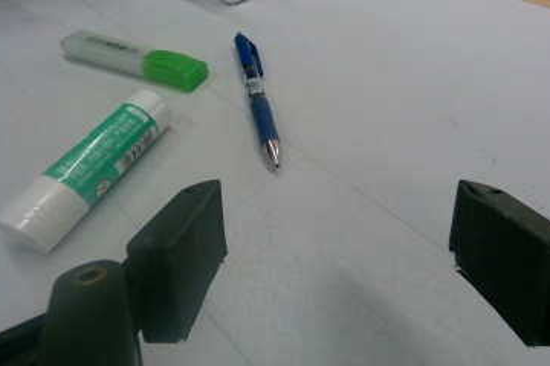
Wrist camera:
The span of the green-and-white glue stick at (87, 166) along its longest direction is 9.6 cm.
Of the green-and-white glue stick at (87, 166) and the green highlighter at (136, 58), the one sitting further away is the green highlighter.
